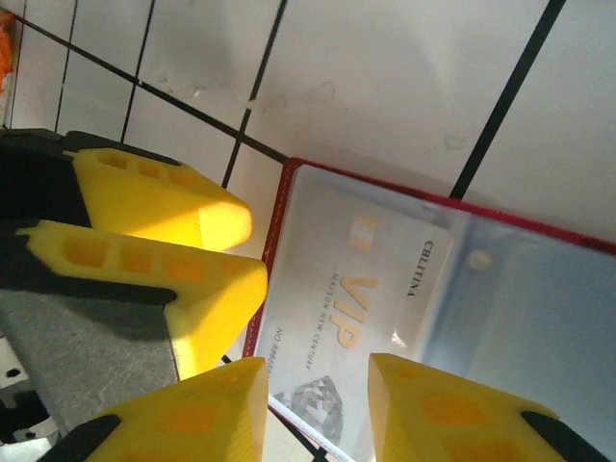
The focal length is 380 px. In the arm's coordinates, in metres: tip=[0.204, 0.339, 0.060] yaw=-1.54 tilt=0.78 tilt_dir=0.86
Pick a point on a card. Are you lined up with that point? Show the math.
Card: pixel (365, 298)
Going straight down, the gripper lands at: (380, 345)
Gap right in the image: about -0.005 m
Gap up in the image: about 0.014 m
Image right, in the arm's axes = (cos(yaw), sin(yaw)) = (cos(-1.54), sin(-1.54)) = (0.031, -1.000)
Image up, in the arm's axes = (-sin(yaw), cos(yaw)) = (1.000, 0.031)
Move = gap right * image right + gap up * image up = -0.005 * (0.031, -1.000) + 0.014 * (1.000, 0.031) = (0.014, 0.005) m
New position = tip + move = (0.204, 0.339) + (0.014, 0.005) = (0.218, 0.344) m
Length of the move = sqrt(0.014^2 + 0.005^2) = 0.015 m
Lined up (within 0.02 m)? 0.015 < 0.02, so yes
